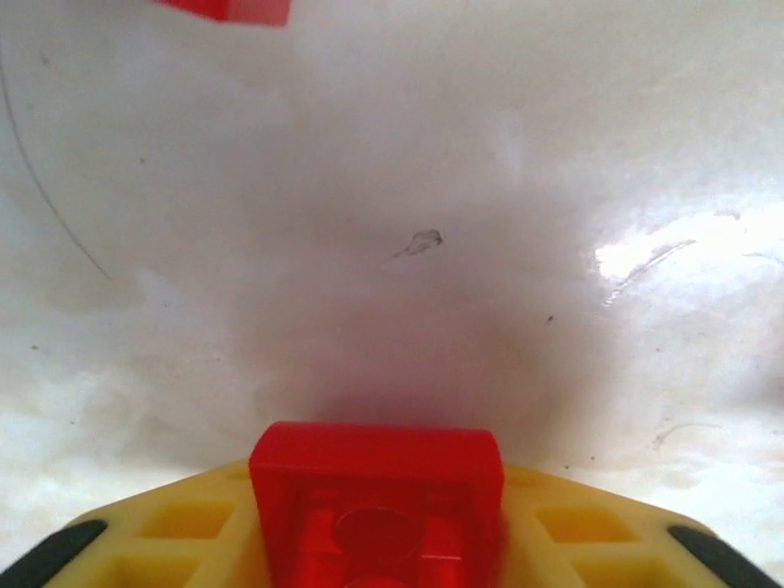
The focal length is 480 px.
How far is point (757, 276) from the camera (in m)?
0.068
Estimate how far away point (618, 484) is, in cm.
8.9
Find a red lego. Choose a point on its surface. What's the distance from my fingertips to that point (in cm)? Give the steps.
Where the fingertips would meet: at (388, 474), depth ≈ 9.4 cm
Red lego: at (369, 507), depth ≈ 6.8 cm
Ahead = object depth - fingertip depth = 6.8 - 9.4 = -2.6 cm
Right of the fingertips ≈ -0.3 cm
Down from the fingertips ≈ -0.5 cm
Straight-line distance = √(ahead² + right² + down²) = √((-2.6)² + (-0.3)² + (-0.5)²) = 2.7 cm
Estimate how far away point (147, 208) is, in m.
0.072
